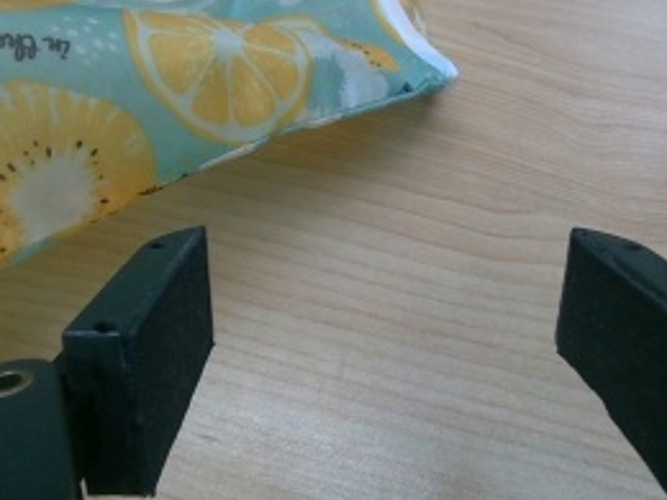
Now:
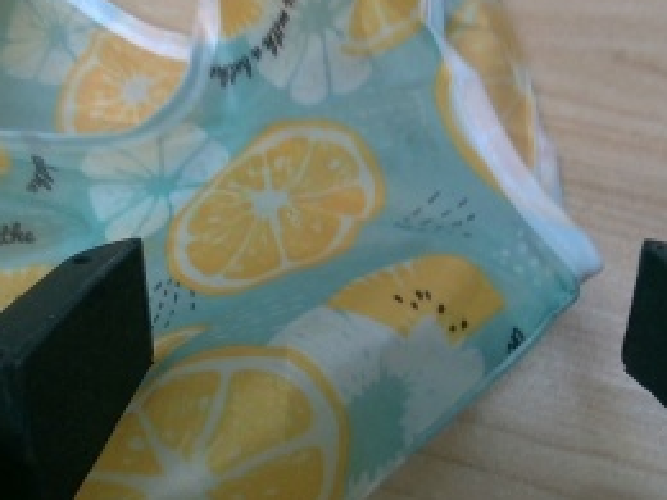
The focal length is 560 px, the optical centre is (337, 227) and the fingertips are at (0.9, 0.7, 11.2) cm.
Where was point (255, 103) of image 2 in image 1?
[252, 9]
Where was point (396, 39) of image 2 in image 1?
out of view
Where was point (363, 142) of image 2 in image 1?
[322, 25]
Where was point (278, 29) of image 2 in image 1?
out of view
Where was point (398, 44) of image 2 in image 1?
out of view
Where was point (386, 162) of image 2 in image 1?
[336, 33]
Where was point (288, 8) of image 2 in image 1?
out of view
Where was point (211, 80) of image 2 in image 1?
out of view
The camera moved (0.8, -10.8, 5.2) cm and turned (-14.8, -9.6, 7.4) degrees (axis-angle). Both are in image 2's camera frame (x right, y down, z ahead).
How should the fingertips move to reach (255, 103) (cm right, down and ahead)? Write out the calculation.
In image 1: (252, 9)
Lens distortion: small
Without the rotation = (252, 9) rotated by (14.8, 9.6, -7.4) degrees = (300, -166)
Disparity in y = -166 - 103 = -269 px
Pixels from centre = -166 - 227 = -393 px
Depth = (focal length * move down - pixels from centre * move ahead) / disparity = (560 * (-10.8) - (-393) * 5.2) / (-269) = (-6048 - (-2043.6)) / (-269) = -4004.4 / (-269) = 14.9 cm
Right of the camera = (x - centre x) * depth / focal length = (255 - 337) * 14.9 / 560 = -2.2 cm
Down from the camera = (y - centre y) * depth / focal length = (103 - 227) * 14.9 / 560 = -3.3 cm
From the fingertips = (right, down, depth) - fingertips = (-2.2, -3.3, 14.9) - (0.9, 0.7, 11.2) = (-3.1, -4.0, 3.7) cm
Would closing now pinch that exact spot? no
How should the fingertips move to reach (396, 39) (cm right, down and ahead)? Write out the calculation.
In image 1: out of view, so can't triangulate
Estimated depth ~ 12.8 cm
Right of the camera = (x - centre x) * depth / focal length = (396 - 337) * 12.8 / 560 = 1.3 cm
Down from the camera = (y - centre y) * depth / focal length = (39 - 227) * 12.8 / 560 = -4.3 cm
From the fingertips = (right, down, depth) - fingertips = (1.3, -4.3, 12.8) - (0.9, 0.7, 11.2) = (0.4, -5.0, 1.6) cm
Would closing now pinch that exact spot? no
